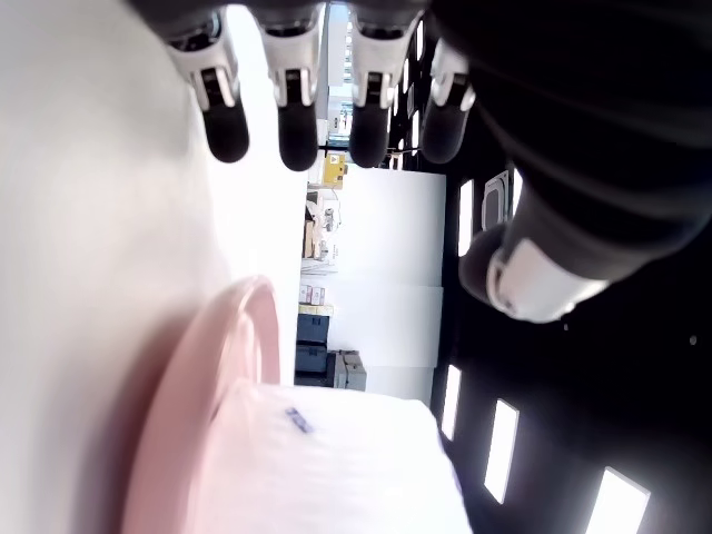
<question>Give me the range from the camera to the point at (x=131, y=292). Give it in cm. A rough figure will do.</question>
<answer>Roughly 8 cm.</answer>
<question>From where this photo was taken, how far away is the point at (x=372, y=269)? Give it in cm. A rough figure will do.</question>
<answer>Roughly 359 cm.</answer>
<question>Give the depth of the point at (x=124, y=240) relative to the camera. Give it in cm. A rough figure will do.</question>
<answer>Roughly 8 cm.</answer>
<question>distance camera the point at (x=433, y=366)
Give it in cm. A rough figure will do.</question>
<answer>Roughly 373 cm.</answer>
<question>Range to the point at (x=371, y=229)? Give it in cm. A rough figure will do.</question>
<answer>Roughly 355 cm.</answer>
<question>For the point at (x=434, y=371) and the point at (x=43, y=332), how much farther from the camera is the first? Give it in cm. A rough figure will do.</question>
<answer>Roughly 370 cm.</answer>
